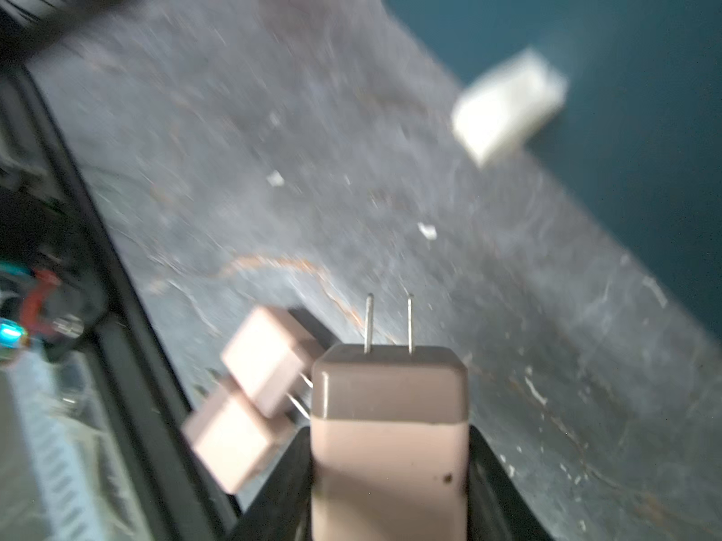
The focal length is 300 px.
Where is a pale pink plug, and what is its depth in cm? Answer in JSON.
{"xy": [270, 352], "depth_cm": 16.6}
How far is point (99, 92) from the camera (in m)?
0.291
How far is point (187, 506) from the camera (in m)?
0.191
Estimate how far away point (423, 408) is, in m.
0.073
